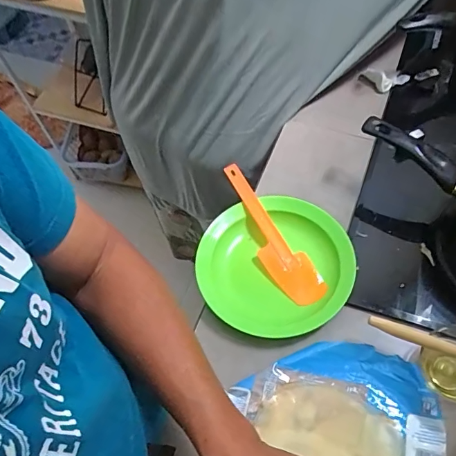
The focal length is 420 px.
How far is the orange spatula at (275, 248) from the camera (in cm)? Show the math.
Opposite edges: (223, 170), (323, 297)
Real span ≈ 22.3 cm
Span in the image = √((323 − 223)² + (297 − 170)²) = 162 px
Depth = focal length × real span / span in the image = 420 × 22.3 / 162 = 57.8 cm
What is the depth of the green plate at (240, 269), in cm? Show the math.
Opposite edges: (194, 266), (356, 266)
Real span ≈ 21.6 cm
Span in the image = 356 − 194 = 162 px
Depth = focal length × real span / span in the image = 420 × 21.6 / 162 = 56.0 cm
